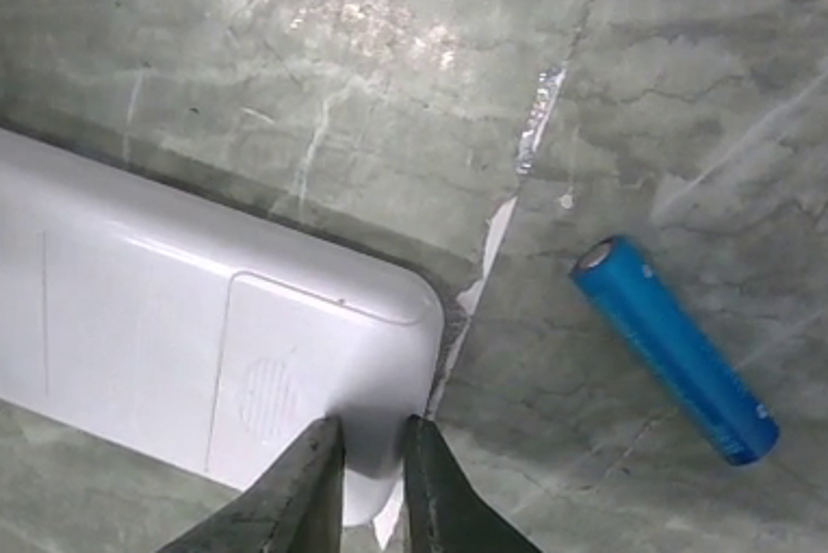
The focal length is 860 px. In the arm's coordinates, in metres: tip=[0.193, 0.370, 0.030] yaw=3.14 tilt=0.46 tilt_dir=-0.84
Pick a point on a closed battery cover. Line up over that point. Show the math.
Closed battery cover: at (287, 382)
Spot straight below the gripper: (369, 434)
Error right in the picture ≈ -0.015 m
Error up in the picture ≈ 0.009 m
Picture right, in the arm's axes = (cos(yaw), sin(yaw)) = (cos(3.14), sin(3.14)) = (-1.000, 0.002)
Picture up, in the arm's axes = (-sin(yaw), cos(yaw)) = (-0.002, -1.000)
Move = error right · picture right + error up · picture up = -0.015 · (-1.000, 0.002) + 0.009 · (-0.002, -1.000) = (0.015, -0.009) m
Goal = tip + move = (0.193, 0.370) + (0.015, -0.009) = (0.208, 0.361) m
Distance to move = √(0.015² + (-0.009)²) = 0.017 m
Lined up already (within 0.02 m)? 0.017 < 0.02, so yes
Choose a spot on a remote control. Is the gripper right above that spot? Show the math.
Remote control: at (126, 302)
Spot straight below the gripper: (369, 434)
Error right in the picture ≈ -0.044 m
Error up in the picture ≈ 0.020 m
Picture right, in the arm's axes = (cos(yaw), sin(yaw)) = (cos(3.14), sin(3.14)) = (-1.000, 0.002)
Picture up, in the arm's axes = (-sin(yaw), cos(yaw)) = (-0.002, -1.000)
Move = error right · picture right + error up · picture up = -0.044 · (-1.000, 0.002) + 0.020 · (-0.002, -1.000) = (0.044, -0.020) m
Goal = tip + move = (0.193, 0.370) + (0.044, -0.020) = (0.237, 0.350) m
Distance to move = √(0.044² + (-0.020)²) = 0.048 m
Lined up (within 0.02 m)? 0.048 ≥ 0.02, so no
